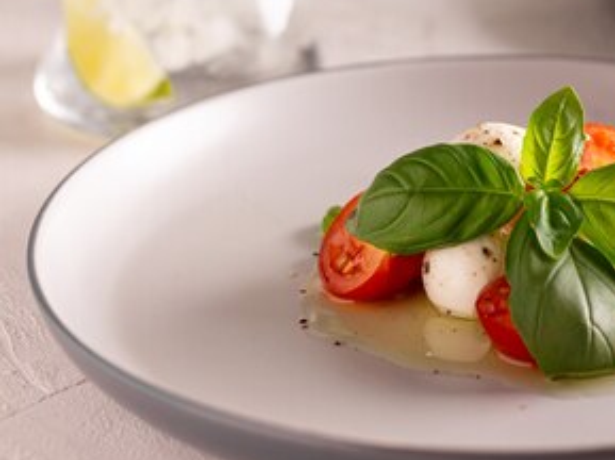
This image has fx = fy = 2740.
Distance of the lime slice near [109, 52] from the lens in cm?
Answer: 88.1 centimeters
the mozzarella ball near [460, 273] vs pixel [228, 133], which is further away
Answer: pixel [228, 133]
So how far away from us is pixel [103, 188] in this picture in cm?
Answer: 77.7 centimeters
Work out how far pixel [288, 243] is from the camera's viewpoint. Answer in cm.
Answer: 77.4 centimeters
